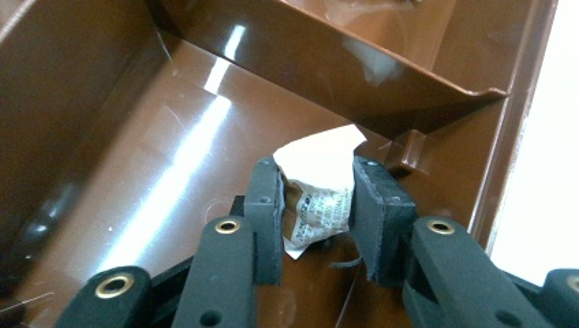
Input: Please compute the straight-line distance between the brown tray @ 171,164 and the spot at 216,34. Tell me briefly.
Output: distance from the brown tray @ 171,164 to the spot at 216,34 is roughly 5.4 cm
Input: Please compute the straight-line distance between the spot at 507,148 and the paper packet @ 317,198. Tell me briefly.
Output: distance from the spot at 507,148 to the paper packet @ 317,198 is roughly 5.0 cm
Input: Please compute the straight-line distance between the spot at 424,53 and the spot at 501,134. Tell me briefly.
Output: distance from the spot at 424,53 to the spot at 501,134 is roughly 7.9 cm
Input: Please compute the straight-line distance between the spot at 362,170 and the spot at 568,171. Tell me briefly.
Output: distance from the spot at 362,170 to the spot at 568,171 is roughly 12.6 cm
